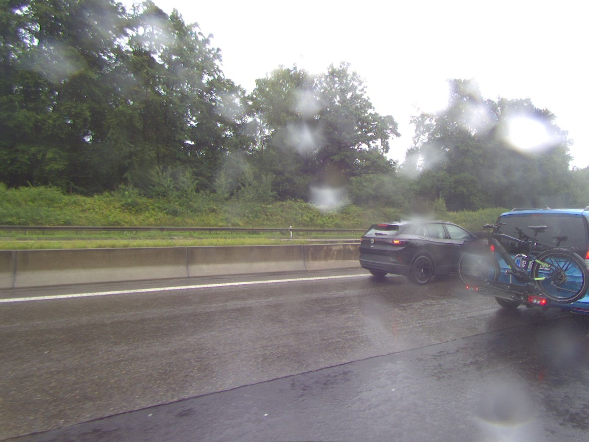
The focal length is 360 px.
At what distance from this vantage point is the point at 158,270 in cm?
928

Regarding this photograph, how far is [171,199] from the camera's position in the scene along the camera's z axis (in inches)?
1410

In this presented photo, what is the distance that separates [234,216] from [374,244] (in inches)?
1164

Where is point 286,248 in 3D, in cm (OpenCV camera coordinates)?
(-23, 82, 1109)

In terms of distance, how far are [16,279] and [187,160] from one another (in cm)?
3908

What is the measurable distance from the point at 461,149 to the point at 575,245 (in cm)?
6840

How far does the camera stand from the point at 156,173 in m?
43.6

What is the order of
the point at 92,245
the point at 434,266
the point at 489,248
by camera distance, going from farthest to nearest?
the point at 92,245
the point at 434,266
the point at 489,248

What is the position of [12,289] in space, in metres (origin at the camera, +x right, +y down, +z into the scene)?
(-5.80, 1.36, 7.80)

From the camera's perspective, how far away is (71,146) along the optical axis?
127 ft

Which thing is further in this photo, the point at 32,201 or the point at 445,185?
the point at 445,185

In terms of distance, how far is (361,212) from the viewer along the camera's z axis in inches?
1852

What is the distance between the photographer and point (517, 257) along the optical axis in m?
5.01

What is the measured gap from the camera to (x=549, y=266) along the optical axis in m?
4.61

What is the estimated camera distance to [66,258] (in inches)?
332

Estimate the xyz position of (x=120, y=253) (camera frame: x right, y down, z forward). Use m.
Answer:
(-4.16, 0.75, 8.92)

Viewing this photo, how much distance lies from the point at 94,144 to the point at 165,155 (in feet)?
23.5

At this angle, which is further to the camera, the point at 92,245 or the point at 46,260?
the point at 92,245

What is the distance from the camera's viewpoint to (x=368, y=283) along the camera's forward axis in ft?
28.7

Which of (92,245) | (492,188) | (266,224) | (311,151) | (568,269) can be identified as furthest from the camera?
(492,188)

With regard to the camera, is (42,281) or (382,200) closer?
(42,281)

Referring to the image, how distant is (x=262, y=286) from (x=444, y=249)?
5.94 meters

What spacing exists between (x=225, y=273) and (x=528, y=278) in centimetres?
723
